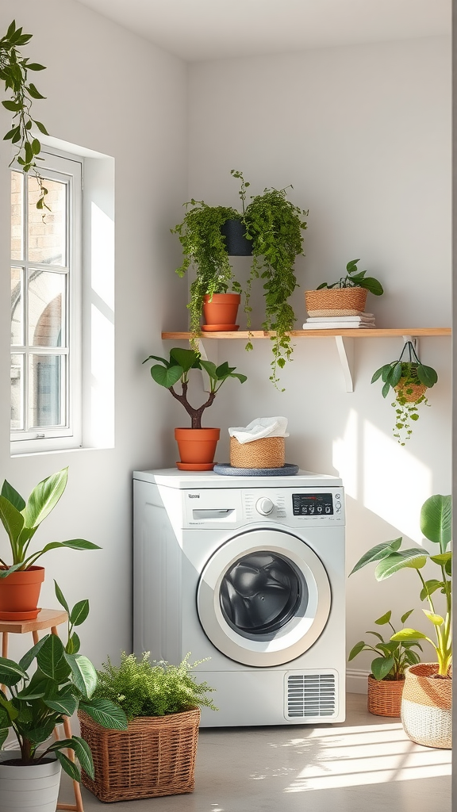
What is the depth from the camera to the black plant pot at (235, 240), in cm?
378.7
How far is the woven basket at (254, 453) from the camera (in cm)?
365.8
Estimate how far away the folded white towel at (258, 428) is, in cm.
366.4
